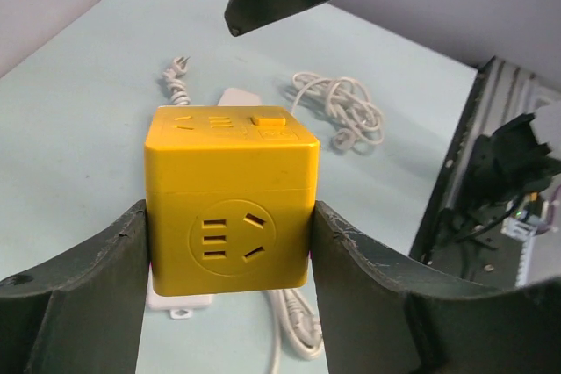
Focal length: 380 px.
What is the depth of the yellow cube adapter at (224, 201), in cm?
13.0
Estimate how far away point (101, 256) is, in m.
0.090
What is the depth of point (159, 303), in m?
0.479
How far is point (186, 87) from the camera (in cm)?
65.1
